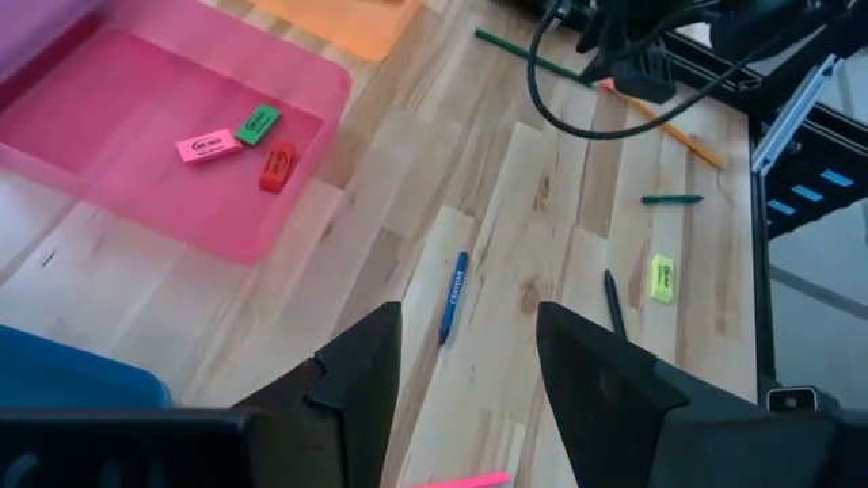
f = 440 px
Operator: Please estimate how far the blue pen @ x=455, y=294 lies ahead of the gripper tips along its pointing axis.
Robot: ~26 cm
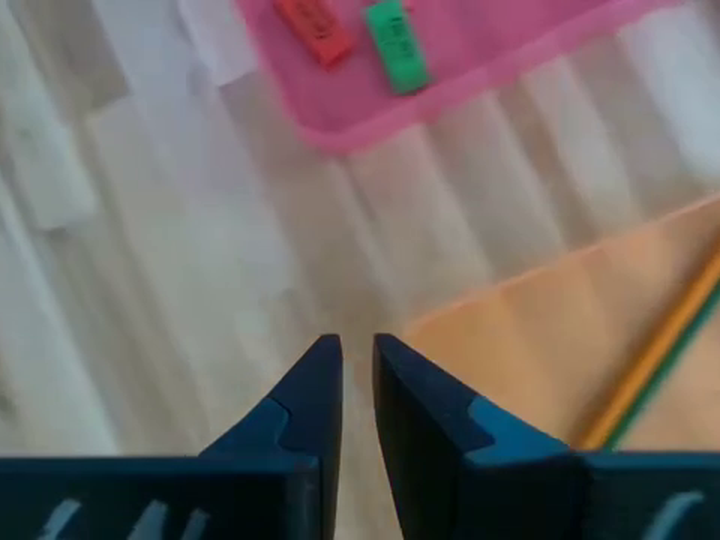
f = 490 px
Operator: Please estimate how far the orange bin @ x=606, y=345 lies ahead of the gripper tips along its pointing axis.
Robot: ~13 cm
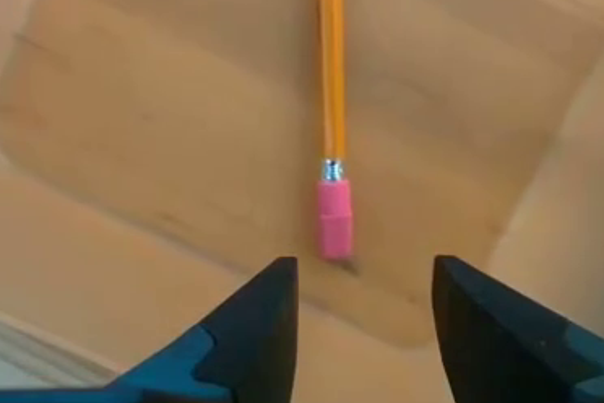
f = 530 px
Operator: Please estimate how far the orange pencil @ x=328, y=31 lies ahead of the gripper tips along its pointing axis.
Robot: ~7 cm
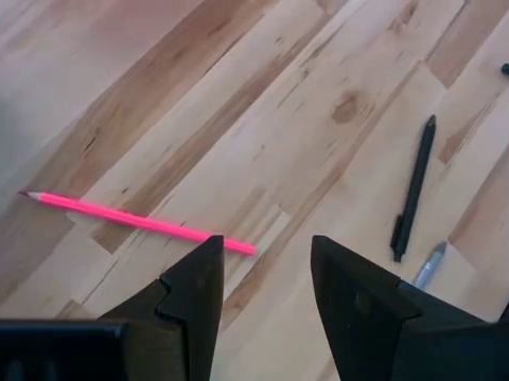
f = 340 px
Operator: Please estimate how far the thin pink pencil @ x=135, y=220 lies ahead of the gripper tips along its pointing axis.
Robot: ~14 cm
